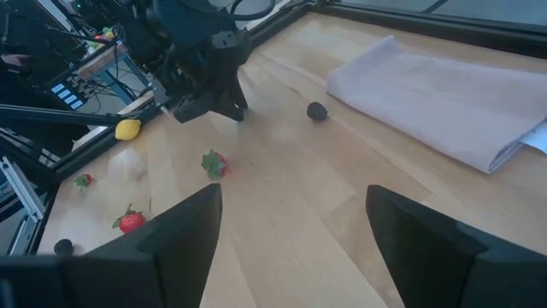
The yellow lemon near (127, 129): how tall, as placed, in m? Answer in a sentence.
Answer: In this pose, the height of the yellow lemon near (127, 129) is 0.035 m.
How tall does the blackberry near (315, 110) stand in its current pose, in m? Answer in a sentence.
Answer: As it sits, the blackberry near (315, 110) is 0.019 m tall.
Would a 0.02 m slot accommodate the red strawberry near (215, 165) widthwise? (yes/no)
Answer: no
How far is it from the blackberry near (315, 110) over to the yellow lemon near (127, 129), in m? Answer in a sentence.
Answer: As the crow flies, the blackberry near (315, 110) to the yellow lemon near (127, 129) is 0.440 m.
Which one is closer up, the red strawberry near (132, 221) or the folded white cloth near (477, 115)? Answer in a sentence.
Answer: When the red strawberry near (132, 221) and the folded white cloth near (477, 115) are compared by distance to the camera, the closer is the folded white cloth.
